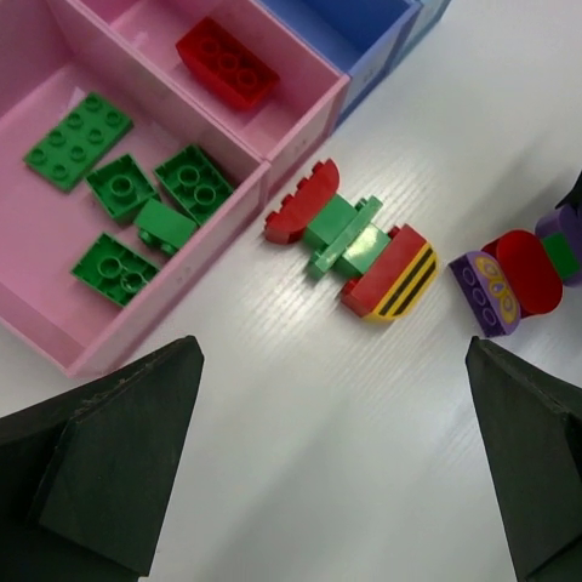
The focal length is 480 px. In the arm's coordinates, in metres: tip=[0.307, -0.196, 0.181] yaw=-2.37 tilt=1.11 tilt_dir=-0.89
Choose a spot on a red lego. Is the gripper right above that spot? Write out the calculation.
Red lego: at (226, 67)
Where the gripper would land: (296, 378)
Offset right in the picture ≈ -0.053 m
Offset up in the picture ≈ 0.206 m
Picture right, in the arm's axes = (cos(yaw), sin(yaw)) = (cos(-2.37), sin(-2.37)) = (-0.717, -0.697)
Picture up, in the arm's axes = (-sin(yaw), cos(yaw)) = (0.697, -0.717)
Move = offset right × picture right + offset up × picture up = -0.053 × (-0.717, -0.697) + 0.206 × (0.697, -0.717) = (0.182, -0.111) m
Goal = tip + move = (0.307, -0.196) + (0.182, -0.111) = (0.489, -0.307) m
Length of the move = √(0.182² + (-0.111)²) = 0.213 m
Lined up (within 0.02 m)? 0.213 ≥ 0.02, so no
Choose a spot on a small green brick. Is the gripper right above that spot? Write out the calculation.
Small green brick: at (95, 126)
Where the gripper would land: (296, 378)
Offset right in the picture ≈ -0.133 m
Offset up in the picture ≈ 0.159 m
Picture right, in the arm's axes = (cos(yaw), sin(yaw)) = (cos(-2.37), sin(-2.37)) = (-0.717, -0.697)
Picture up, in the arm's axes = (-sin(yaw), cos(yaw)) = (0.697, -0.717)
Move = offset right × picture right + offset up × picture up = -0.133 × (-0.717, -0.697) + 0.159 × (0.697, -0.717) = (0.206, -0.021) m
Goal = tip + move = (0.307, -0.196) + (0.206, -0.021) = (0.513, -0.217) m
Length of the move = √(0.206² + (-0.021)²) = 0.207 m
Lined up (within 0.02 m)? 0.207 ≥ 0.02, so no
